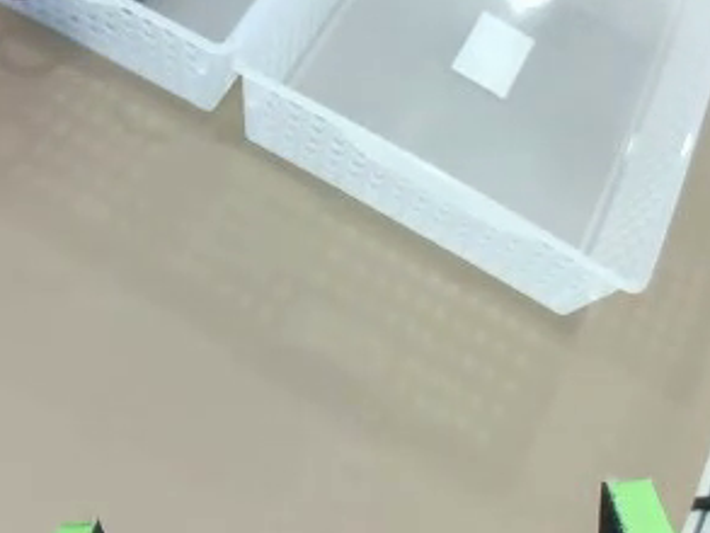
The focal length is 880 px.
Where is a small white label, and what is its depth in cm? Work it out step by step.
Location: (493, 56)
Opposite edges: (468, 40), (519, 69)
Size in the image = sqrt((519 - 468)**2 + (69 - 40)**2) = 59 px
True size ~ 3.4 cm
Depth = focal length * true size / size in the image = 880 * 3.4 / 59 = 50.7 cm
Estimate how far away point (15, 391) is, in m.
0.40
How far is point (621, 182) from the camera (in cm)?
45.9
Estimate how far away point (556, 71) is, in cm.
49.1
